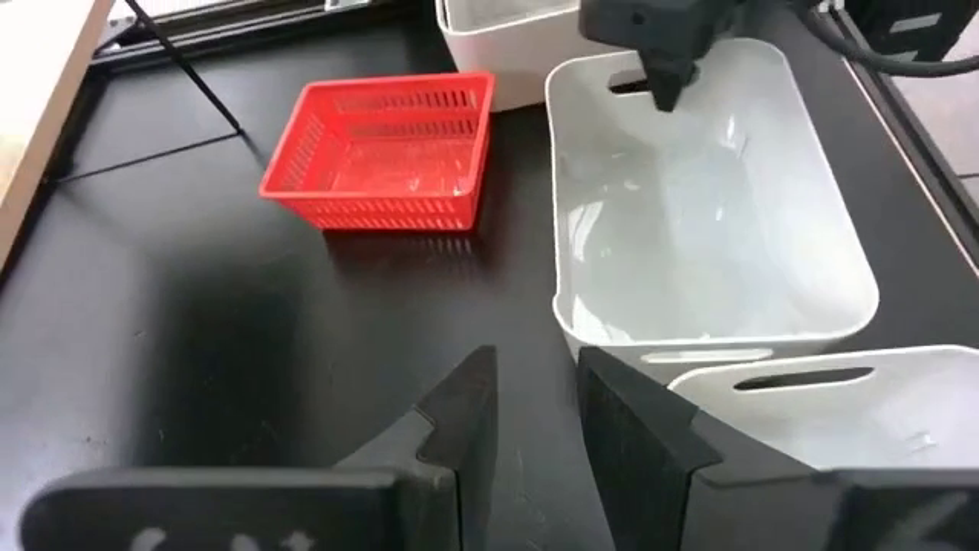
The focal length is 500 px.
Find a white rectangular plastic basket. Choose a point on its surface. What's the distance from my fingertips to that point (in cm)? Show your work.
Where the fingertips would meet: pixel (540, 366), depth: about 11.0 cm
White rectangular plastic basket: pixel (715, 274), depth: about 30.6 cm
Ahead = object depth - fingertip depth = 30.6 - 11.0 = 19.6 cm
Right of the fingertips: about 12.7 cm
Down from the fingertips: about -2.2 cm
Distance = sqrt(ahead^2 + right^2 + down^2) = sqrt(19.6^2 + 12.7^2 + (-2.2)^2) = 23.5 cm
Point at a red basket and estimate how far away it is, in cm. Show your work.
Location: (375, 167)
Edge pixels: (375, 229), (377, 79)
Span in the image = sqrt((377 - 375)^2 + (229 - 79)^2) = 150 px
Physical span: about 11.7 cm
Depth = focal length * physical span / span in the image = 500 * 11.7 / 150 = 39.0 cm
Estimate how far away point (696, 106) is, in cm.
34.0
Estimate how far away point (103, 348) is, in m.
0.36
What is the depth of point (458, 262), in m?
0.34
